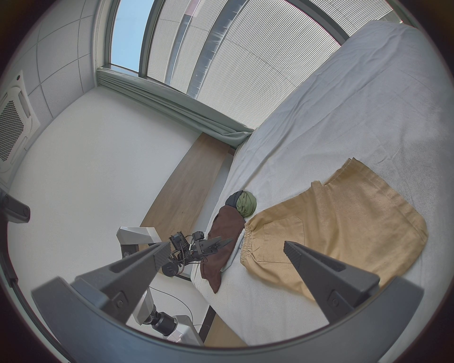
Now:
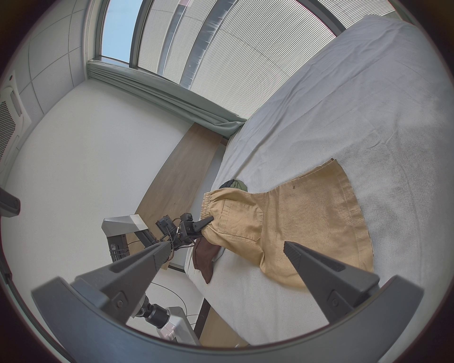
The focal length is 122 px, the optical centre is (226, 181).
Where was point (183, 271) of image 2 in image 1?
[189, 279]
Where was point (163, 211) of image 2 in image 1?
[170, 220]
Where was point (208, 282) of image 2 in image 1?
[215, 291]
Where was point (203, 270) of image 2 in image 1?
[211, 280]
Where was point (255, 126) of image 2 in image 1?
[263, 137]
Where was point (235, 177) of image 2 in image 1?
[244, 188]
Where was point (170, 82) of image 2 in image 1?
[178, 92]
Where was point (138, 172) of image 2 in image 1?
[147, 180]
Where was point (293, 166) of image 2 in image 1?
[302, 180]
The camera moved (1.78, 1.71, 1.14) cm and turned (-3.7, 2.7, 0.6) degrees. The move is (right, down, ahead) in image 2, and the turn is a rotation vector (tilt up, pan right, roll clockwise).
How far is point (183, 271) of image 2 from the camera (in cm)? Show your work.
Same point in image 1: (189, 279)
Lens distortion: too large to triangulate
Depth ≈ 77.2 cm
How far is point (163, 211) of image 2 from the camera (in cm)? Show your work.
Same point in image 1: (170, 220)
Lens distortion: too large to triangulate
Depth ≈ 89.0 cm
